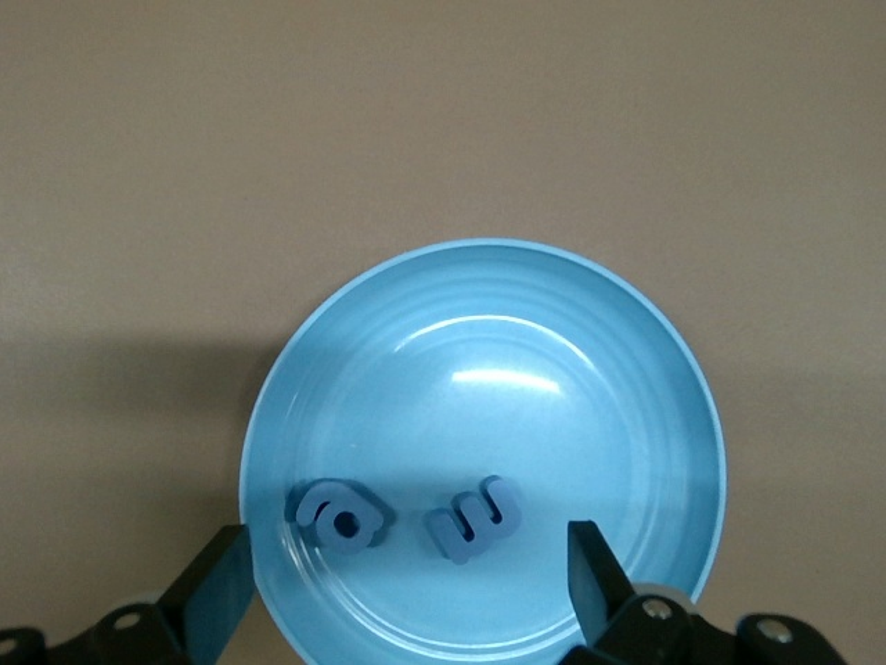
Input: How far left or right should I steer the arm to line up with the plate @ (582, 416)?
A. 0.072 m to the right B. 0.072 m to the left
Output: A. 0.072 m to the right
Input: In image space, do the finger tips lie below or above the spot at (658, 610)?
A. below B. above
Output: B. above
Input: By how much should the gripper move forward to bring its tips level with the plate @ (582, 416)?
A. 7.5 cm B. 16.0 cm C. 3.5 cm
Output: A. 7.5 cm
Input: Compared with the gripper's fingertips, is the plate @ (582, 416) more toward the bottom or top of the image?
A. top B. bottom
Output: A. top
